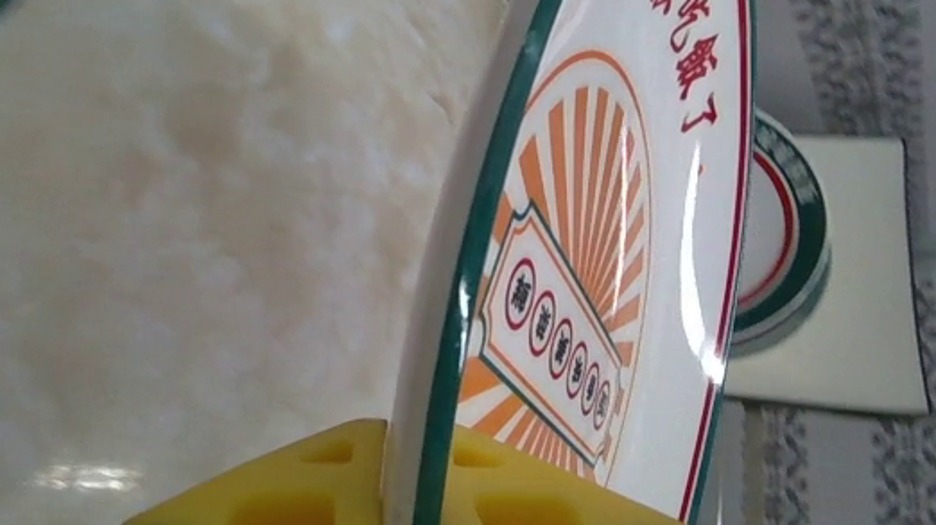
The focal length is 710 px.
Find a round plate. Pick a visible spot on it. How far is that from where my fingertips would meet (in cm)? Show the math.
Where the fingertips would meet: pixel (404, 458), depth ≈ 9.4 cm
Round plate: pixel (782, 276), depth ≈ 48.6 cm
Forward = object depth − fingertip depth = 48.6 − 9.4 = 39.2 cm
Right of the fingertips ≈ 26.6 cm
Down from the fingertips ≈ 1.8 cm
Straight-line distance = √(forward² + right² + down²) = √(39.2² + 26.6² + 1.8²) = 47.4 cm
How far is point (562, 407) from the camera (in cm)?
15.7
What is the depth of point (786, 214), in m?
0.498
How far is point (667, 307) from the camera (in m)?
0.205
